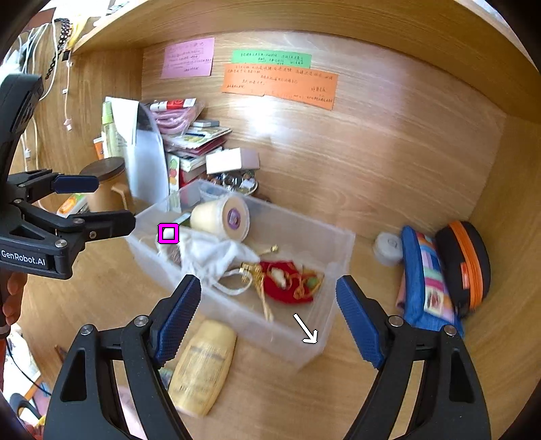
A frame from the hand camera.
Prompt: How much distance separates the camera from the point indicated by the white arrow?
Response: 141 mm

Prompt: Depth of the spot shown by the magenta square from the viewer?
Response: 226 mm

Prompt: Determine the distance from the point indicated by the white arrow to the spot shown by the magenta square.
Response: 192 mm

